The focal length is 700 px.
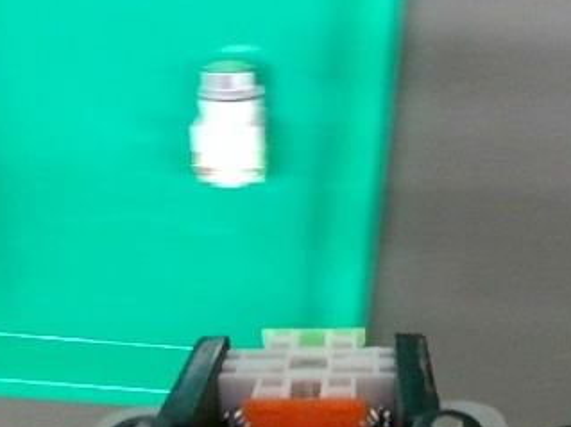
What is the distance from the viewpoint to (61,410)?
488 mm

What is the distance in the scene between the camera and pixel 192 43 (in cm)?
37.1

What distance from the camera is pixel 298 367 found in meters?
0.144

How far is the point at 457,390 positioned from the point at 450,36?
0.235 meters

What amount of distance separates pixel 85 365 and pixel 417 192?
230 mm

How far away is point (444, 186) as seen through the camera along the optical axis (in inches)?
15.61

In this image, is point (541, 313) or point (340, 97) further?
point (541, 313)

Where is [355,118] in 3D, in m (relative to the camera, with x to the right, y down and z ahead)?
(0.036, -0.049, 0.353)

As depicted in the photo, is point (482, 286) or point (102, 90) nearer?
point (102, 90)

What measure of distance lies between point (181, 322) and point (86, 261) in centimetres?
6.9

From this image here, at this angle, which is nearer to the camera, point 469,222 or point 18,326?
point 469,222

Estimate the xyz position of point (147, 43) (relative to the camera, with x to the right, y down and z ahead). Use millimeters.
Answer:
(-73, -91, 372)

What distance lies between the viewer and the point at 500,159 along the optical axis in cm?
38.6

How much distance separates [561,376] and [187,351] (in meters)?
0.242

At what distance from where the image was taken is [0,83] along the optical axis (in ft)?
1.274

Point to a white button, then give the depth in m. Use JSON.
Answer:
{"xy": [230, 136], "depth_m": 0.356}

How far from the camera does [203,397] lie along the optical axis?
0.141 meters

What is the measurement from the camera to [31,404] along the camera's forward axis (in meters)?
0.487
